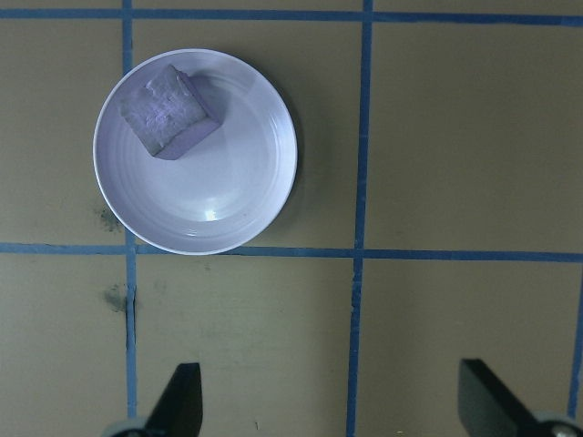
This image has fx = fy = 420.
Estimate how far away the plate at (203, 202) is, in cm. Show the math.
Physical span ≈ 19.8 cm
Edge pixels: (194, 49), (194, 254)
Span in the image = 254 - 49 = 205 px
Depth = focal length * physical span / span in the image = 420 * 19.8 / 205 = 40.6 cm
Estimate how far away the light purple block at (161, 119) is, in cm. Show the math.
Physical span ≈ 7.1 cm
Edge pixels: (138, 137), (198, 92)
Span in the image = sqrt((198 - 138)^2 + (137 - 92)^2) = 75 px
Depth = focal length * physical span / span in the image = 420 * 7.1 / 75 = 39.8 cm
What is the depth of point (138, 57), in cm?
42.7
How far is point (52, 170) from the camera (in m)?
0.439
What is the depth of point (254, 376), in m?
0.455
